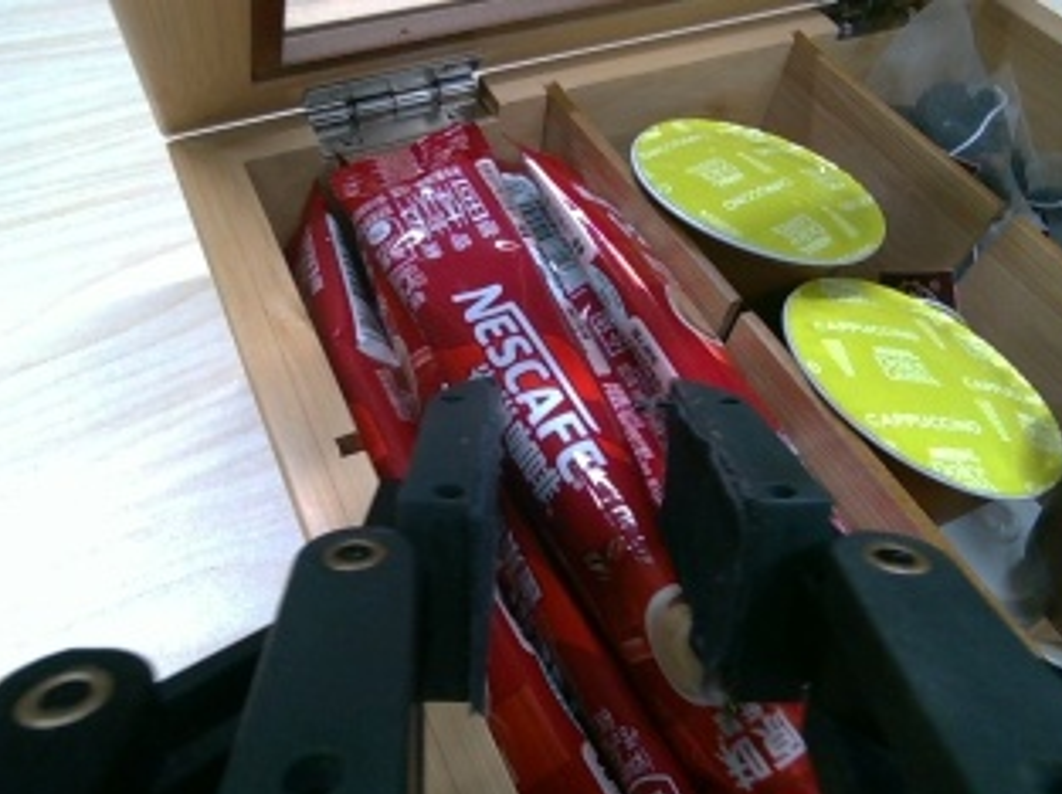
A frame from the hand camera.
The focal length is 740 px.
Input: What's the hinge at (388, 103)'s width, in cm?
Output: 1.4 centimetres
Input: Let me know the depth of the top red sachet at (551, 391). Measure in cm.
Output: 10.5 centimetres
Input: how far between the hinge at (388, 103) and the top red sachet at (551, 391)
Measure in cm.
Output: 8.0 centimetres
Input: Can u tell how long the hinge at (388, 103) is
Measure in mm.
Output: 38 millimetres
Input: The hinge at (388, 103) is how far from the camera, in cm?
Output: 14.9 centimetres
